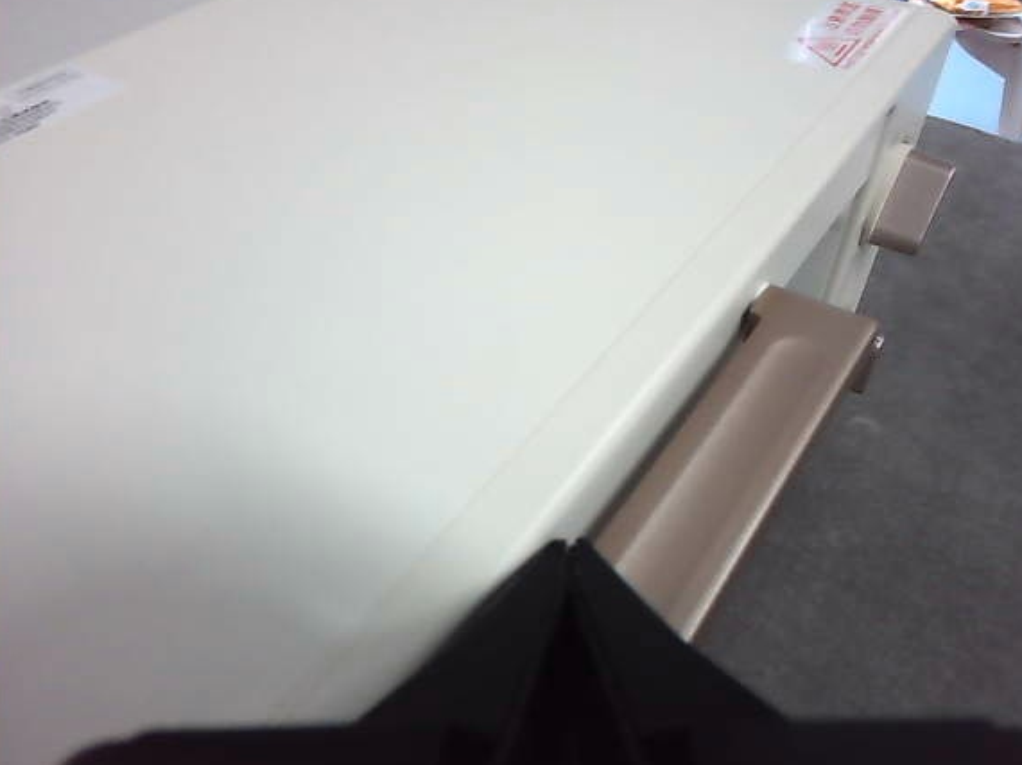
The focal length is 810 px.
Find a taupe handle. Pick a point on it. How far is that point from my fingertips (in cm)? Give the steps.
Where the fingertips would meet: pixel (574, 599), depth: about 12.3 cm
Taupe handle: pixel (684, 527), depth: about 14.4 cm
Ahead = object depth - fingertip depth = 14.4 - 12.3 = 2.1 cm
Right of the fingertips: about 2.0 cm
Down from the fingertips: about -0.8 cm
Distance = sqrt(ahead^2 + right^2 + down^2) = sqrt(2.1^2 + 2.0^2 + (-0.8)^2) = 3.0 cm
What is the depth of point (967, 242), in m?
0.518
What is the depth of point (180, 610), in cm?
12.0
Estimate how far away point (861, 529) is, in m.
0.370
